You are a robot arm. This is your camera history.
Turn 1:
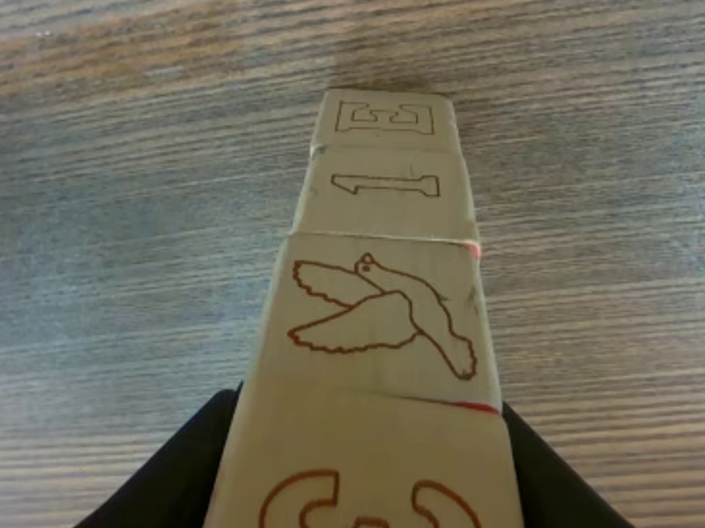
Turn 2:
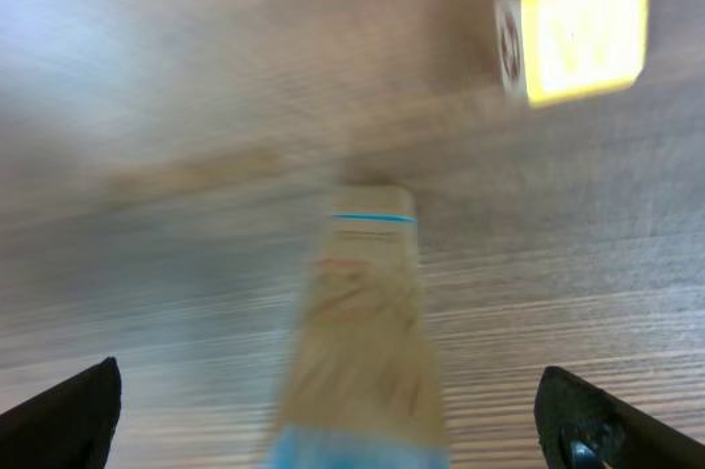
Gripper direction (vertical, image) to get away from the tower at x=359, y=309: down.
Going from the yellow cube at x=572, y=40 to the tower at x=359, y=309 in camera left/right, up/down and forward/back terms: 0.058 m left, 0.068 m down and 0.017 m back.
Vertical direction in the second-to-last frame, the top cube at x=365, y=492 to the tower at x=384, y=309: up.
